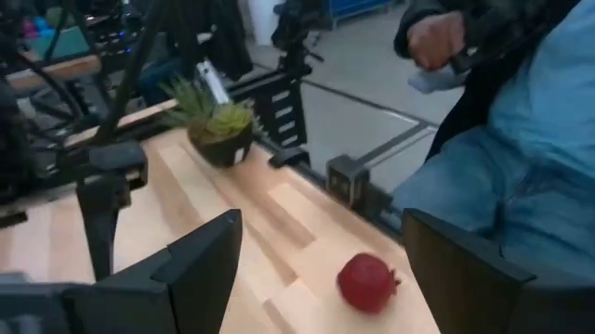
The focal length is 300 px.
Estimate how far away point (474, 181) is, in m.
0.542
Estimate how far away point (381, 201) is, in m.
0.315
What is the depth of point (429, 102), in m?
2.351
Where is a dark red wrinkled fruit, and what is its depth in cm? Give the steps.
Location: (366, 282)
Opposite edges: (345, 266), (388, 300)
Size in the image = √((388 − 345)² + (300 − 266)²) = 55 px
Actual size ≈ 4.2 cm
Depth = focal length × actual size / size in the image = 300 × 4.2 / 55 = 22.9 cm
